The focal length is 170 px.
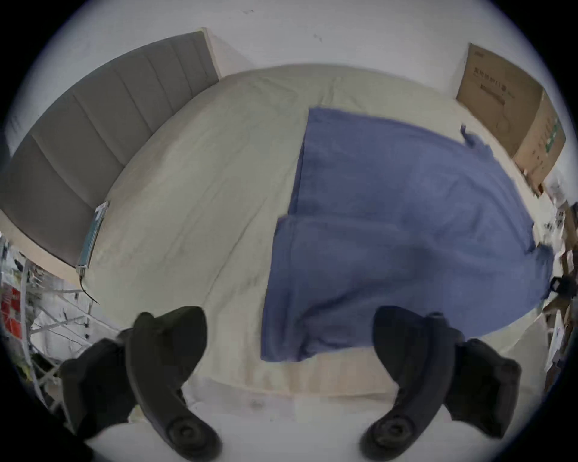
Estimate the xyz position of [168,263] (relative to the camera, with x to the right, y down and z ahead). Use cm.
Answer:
(-14.4, 3.8, 17.0)

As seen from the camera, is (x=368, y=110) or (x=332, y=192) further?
(x=368, y=110)

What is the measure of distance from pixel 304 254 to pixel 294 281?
0.089ft

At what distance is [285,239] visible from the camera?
17.0cm

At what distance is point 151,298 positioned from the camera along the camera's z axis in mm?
150

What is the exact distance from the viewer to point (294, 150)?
0.233 m

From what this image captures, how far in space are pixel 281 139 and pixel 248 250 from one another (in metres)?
0.190

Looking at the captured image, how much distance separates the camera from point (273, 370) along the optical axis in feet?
0.383

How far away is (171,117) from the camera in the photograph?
446 mm

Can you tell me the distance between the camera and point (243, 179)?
21.6cm

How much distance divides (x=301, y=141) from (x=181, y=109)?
1.946ft

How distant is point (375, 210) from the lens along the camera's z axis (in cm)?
17.3

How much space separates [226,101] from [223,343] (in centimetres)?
56.8

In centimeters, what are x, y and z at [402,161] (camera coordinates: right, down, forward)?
(16.8, -10.4, 20.5)

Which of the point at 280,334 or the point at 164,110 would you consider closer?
the point at 280,334

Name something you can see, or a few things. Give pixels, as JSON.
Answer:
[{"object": "grey padded headboard", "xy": [94, 131]}]

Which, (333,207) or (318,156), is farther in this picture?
(318,156)

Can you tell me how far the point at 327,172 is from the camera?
0.205 m
